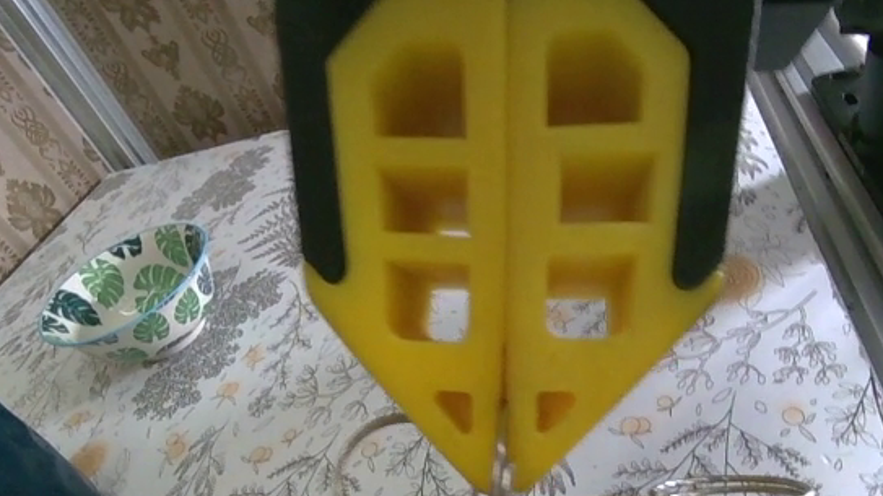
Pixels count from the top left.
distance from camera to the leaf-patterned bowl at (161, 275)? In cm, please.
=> 47.9 centimetres.
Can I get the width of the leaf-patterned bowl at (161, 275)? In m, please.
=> 0.119 metres.
